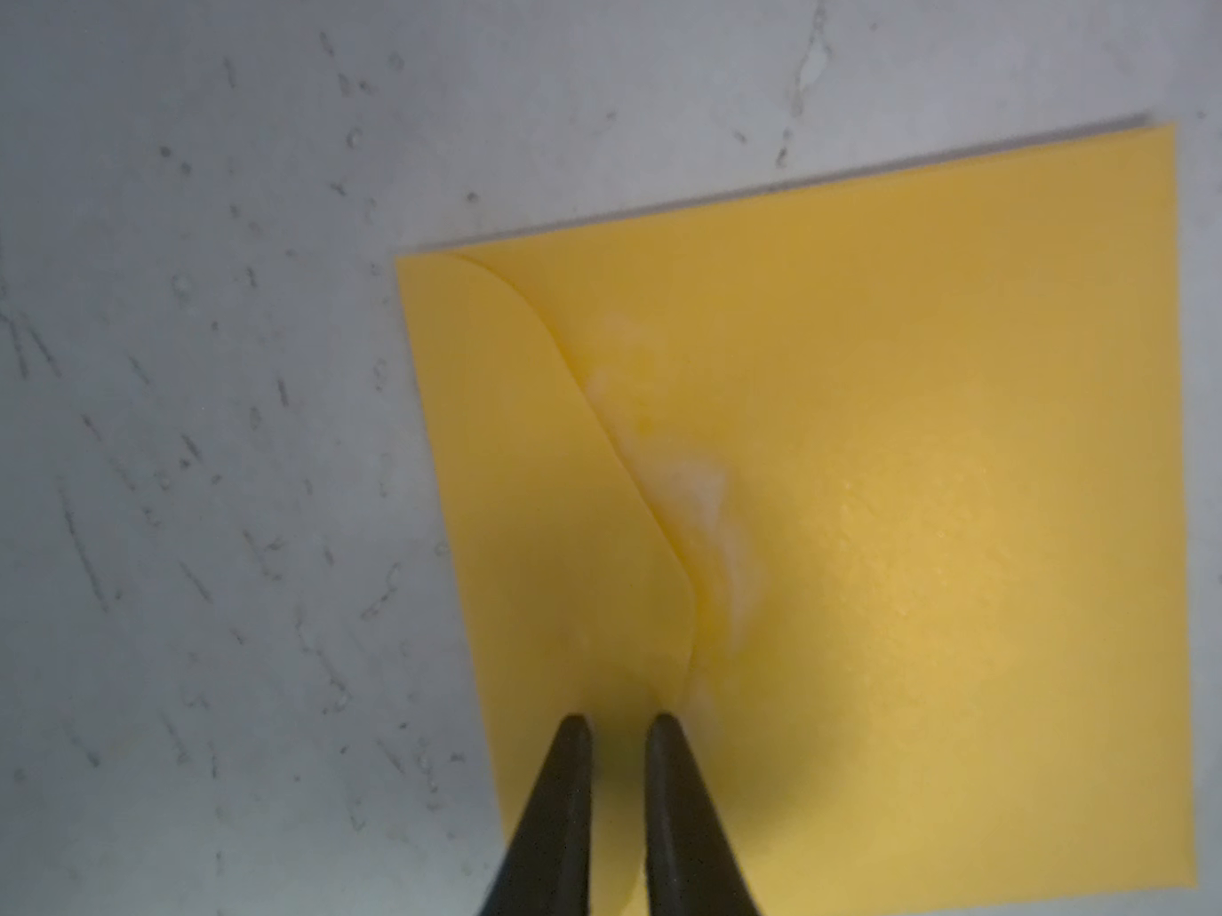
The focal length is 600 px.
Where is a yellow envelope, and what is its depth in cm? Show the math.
Position in the image: (802, 426)
Edge pixels: (466, 627), (1182, 502)
Span in the image = sqrt((1182 - 466)^2 + (627 - 502)^2) = 727 px
True span ≈ 11.2 cm
Distance = focal length * true span / span in the image = 600 * 11.2 / 727 = 9.2 cm
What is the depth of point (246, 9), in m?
0.088
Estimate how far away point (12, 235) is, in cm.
9.3
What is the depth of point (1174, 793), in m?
0.095
